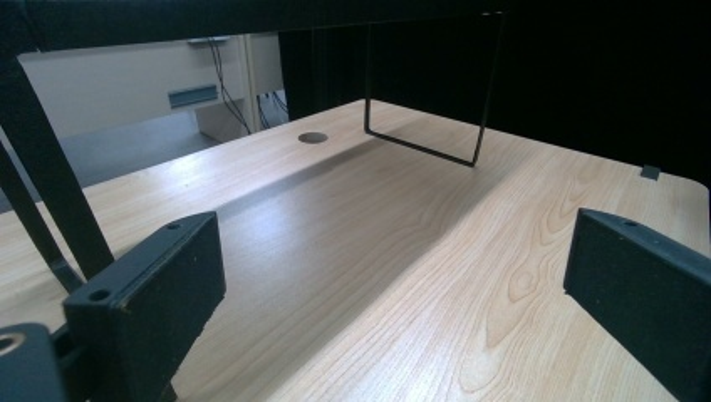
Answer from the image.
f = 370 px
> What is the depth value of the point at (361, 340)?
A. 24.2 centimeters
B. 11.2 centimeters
A.
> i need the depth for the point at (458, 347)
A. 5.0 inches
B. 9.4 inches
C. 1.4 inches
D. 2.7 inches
B.
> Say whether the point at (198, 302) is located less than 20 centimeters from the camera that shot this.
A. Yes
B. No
A.
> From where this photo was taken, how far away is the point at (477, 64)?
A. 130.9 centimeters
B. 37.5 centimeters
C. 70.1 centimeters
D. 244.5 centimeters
C.
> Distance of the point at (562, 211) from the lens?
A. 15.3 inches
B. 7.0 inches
A.
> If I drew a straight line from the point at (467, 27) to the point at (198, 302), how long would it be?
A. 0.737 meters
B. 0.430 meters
A.
